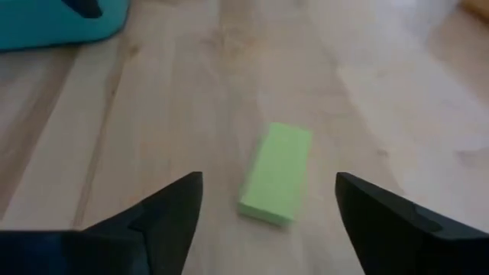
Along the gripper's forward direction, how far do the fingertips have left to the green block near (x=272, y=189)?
2.2 centimeters
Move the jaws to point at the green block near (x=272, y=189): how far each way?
right: 0.4 centimeters, then down: 1.9 centimeters
